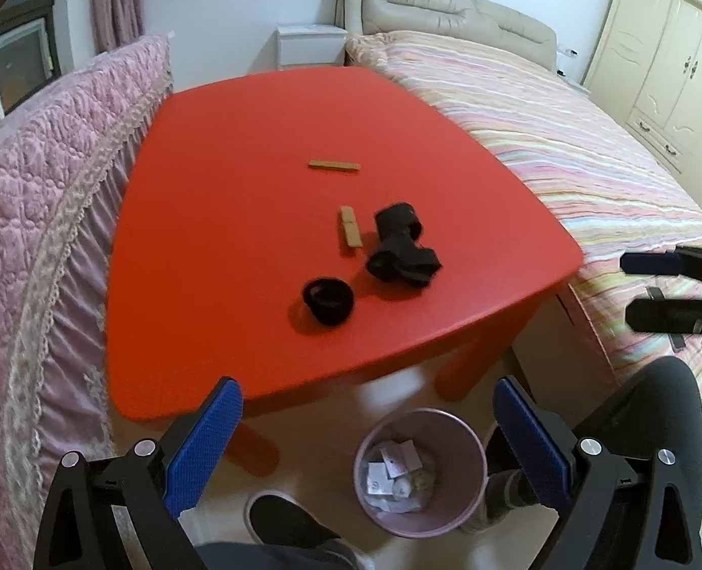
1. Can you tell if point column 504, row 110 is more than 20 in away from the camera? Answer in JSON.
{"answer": true}
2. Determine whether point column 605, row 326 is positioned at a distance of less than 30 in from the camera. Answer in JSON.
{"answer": true}
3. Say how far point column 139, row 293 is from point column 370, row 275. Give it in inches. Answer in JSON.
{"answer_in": 8.3}
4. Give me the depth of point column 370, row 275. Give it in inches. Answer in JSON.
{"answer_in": 10.3}
